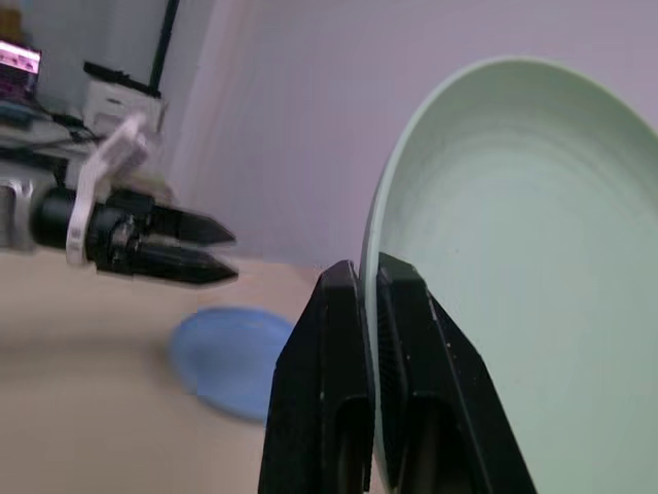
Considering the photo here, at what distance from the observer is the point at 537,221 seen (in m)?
0.141

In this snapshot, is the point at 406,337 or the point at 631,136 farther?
the point at 631,136

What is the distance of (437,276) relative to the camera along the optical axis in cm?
11.9

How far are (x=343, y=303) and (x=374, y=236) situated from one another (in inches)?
0.73

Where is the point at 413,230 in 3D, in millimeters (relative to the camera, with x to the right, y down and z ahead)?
(26, -5, 116)

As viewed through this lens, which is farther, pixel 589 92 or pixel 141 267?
pixel 141 267

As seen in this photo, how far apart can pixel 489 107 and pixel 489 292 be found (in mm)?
60

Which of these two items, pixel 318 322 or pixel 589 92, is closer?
pixel 318 322

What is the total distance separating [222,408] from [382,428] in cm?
36.2

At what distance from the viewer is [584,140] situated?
0.497ft

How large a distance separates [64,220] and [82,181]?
3.2cm

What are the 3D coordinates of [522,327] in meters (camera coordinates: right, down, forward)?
(0.064, 0.026, 0.128)

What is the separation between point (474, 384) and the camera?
6.2cm

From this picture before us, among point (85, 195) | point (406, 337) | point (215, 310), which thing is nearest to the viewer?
point (406, 337)

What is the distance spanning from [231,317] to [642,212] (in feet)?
1.504

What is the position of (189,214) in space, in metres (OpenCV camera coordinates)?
(-0.119, -0.029, 0.363)

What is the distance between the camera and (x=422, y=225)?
119mm

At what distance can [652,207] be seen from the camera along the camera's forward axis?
159 millimetres

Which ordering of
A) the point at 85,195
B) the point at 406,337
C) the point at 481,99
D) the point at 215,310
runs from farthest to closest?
the point at 215,310 → the point at 85,195 → the point at 481,99 → the point at 406,337

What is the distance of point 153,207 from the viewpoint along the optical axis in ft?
1.119

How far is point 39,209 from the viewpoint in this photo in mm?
295

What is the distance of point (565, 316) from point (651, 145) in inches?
3.15

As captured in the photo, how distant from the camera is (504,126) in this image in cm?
13.8
